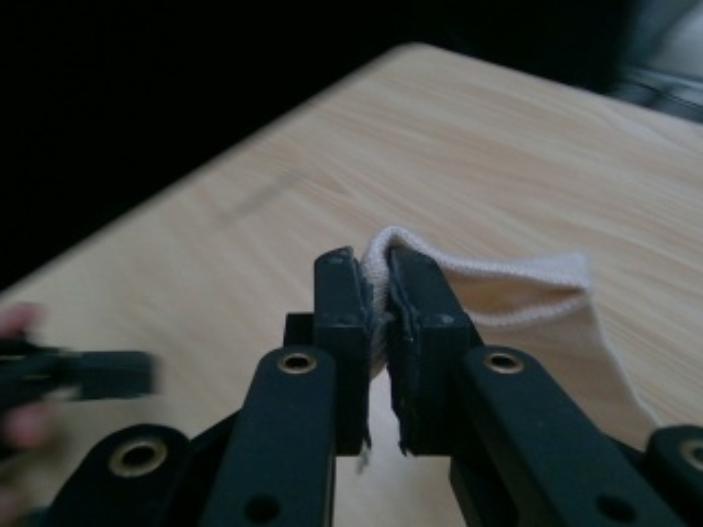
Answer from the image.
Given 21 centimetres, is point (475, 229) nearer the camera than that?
No
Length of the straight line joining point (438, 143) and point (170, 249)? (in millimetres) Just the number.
214
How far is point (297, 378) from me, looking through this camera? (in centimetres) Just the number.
7.0
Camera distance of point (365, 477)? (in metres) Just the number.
0.216
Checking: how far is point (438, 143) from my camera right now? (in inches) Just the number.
14.2
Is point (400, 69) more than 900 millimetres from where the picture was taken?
No
